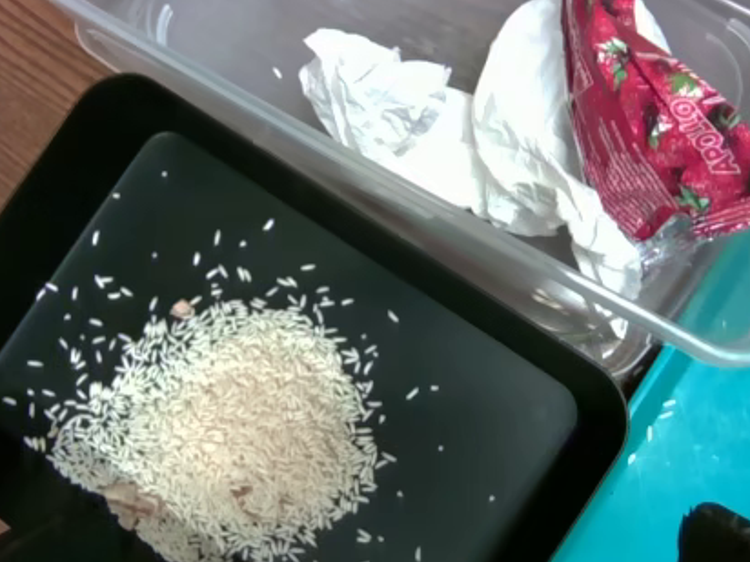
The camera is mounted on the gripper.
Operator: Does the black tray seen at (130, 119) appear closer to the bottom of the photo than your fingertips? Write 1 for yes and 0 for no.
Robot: 0.
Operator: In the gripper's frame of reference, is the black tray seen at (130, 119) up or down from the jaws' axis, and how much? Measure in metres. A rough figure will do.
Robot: Up by 0.03 metres.
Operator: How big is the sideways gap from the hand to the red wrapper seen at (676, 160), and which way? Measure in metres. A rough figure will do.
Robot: Right by 0.10 metres.
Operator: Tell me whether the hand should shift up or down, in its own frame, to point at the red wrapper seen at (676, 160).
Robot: Up.
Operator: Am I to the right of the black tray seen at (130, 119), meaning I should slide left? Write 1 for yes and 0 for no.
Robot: 1
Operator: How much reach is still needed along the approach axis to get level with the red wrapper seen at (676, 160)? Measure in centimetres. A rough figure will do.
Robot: Around 14 centimetres.
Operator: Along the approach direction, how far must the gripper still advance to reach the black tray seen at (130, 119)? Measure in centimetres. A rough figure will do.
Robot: Around 22 centimetres.
